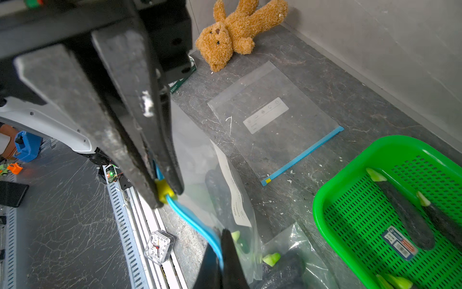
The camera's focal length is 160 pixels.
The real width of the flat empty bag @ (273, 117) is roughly 0.264 m.
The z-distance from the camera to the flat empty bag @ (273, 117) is 0.501 m.
